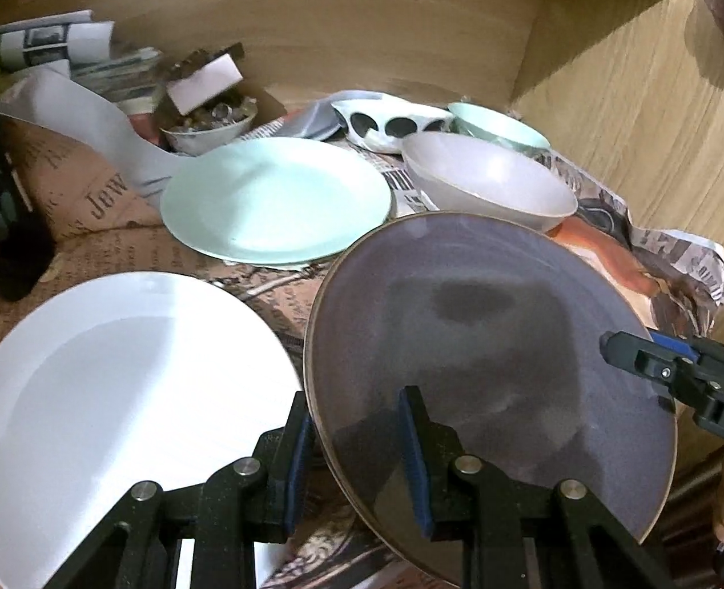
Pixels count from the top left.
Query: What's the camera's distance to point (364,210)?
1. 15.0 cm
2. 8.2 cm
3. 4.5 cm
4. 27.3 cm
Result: 4
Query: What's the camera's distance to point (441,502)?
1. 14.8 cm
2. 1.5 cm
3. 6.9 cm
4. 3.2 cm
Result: 3
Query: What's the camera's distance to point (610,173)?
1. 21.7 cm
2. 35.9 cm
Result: 2
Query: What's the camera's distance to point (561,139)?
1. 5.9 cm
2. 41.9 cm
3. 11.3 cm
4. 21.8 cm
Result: 2
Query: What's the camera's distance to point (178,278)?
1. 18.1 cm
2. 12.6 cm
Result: 1
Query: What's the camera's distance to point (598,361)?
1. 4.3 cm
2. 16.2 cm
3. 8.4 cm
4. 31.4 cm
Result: 2
